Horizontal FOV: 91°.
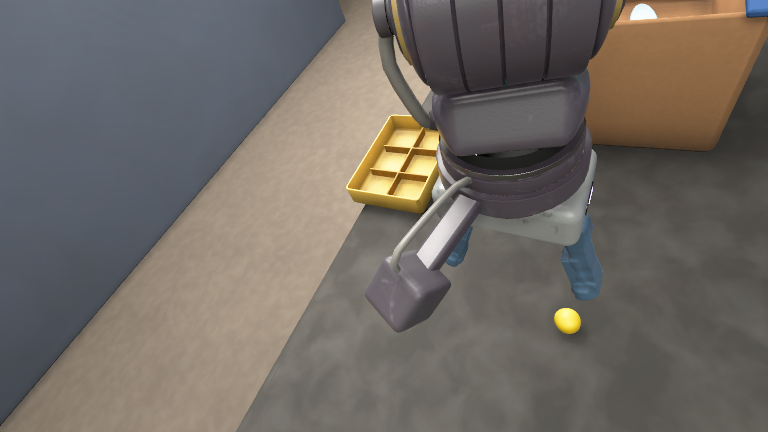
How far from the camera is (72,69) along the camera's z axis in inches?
60.92

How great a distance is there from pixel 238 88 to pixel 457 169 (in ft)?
7.753

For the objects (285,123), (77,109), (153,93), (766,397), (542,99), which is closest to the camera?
(542,99)

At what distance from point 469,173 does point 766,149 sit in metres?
0.527

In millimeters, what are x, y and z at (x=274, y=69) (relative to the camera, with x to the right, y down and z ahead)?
(-706, -944, 2434)

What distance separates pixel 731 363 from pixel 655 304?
73 mm

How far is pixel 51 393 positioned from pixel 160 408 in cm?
60.7

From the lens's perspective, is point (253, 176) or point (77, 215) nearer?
point (77, 215)

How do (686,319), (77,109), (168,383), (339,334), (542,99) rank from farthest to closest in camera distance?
1. (77,109)
2. (168,383)
3. (339,334)
4. (686,319)
5. (542,99)

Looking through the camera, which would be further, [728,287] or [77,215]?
[77,215]

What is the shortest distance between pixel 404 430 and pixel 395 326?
30.3 centimetres

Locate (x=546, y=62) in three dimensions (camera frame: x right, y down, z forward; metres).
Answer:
(0.050, -0.047, 0.116)

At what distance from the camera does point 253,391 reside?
1.294 metres

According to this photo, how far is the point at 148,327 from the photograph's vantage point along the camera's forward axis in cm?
162.5

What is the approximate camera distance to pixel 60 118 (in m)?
1.541

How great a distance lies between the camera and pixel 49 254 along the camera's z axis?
1585mm

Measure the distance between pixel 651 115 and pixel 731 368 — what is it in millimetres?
294

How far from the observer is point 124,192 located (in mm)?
1793

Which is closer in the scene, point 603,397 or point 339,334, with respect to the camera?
point 603,397

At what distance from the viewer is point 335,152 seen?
6.465 feet

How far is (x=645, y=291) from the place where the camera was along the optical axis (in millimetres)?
405

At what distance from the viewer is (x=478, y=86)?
130mm

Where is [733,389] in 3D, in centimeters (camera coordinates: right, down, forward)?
(30.9, 15.4, 33.4)
